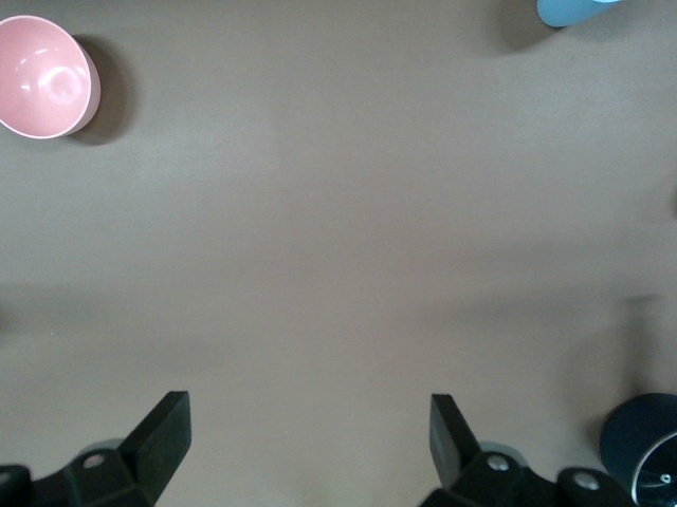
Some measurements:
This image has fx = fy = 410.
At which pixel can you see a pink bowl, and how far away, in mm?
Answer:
(x=43, y=76), 520 millimetres
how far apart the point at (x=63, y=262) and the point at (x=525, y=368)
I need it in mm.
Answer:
I get 671 millimetres.
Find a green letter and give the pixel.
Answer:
This photo doesn't show any green letter.
